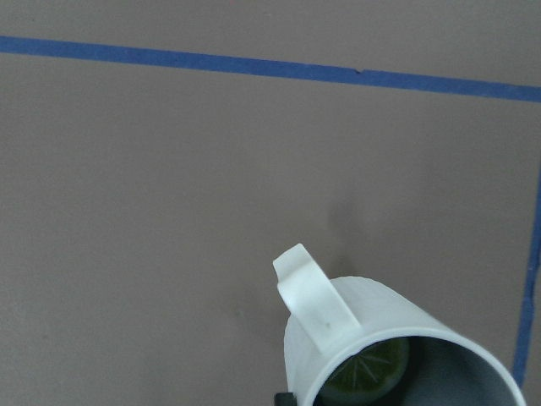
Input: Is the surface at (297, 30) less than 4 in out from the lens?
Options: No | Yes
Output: No
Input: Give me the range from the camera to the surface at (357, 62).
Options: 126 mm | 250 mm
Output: 250 mm
